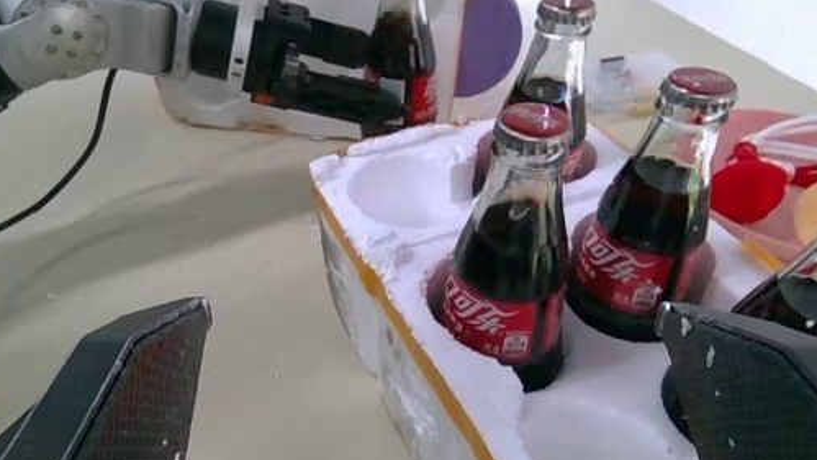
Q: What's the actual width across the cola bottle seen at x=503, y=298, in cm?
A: 4.4 cm
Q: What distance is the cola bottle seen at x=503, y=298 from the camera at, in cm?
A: 26.2 cm
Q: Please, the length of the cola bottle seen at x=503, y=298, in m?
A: 0.106 m
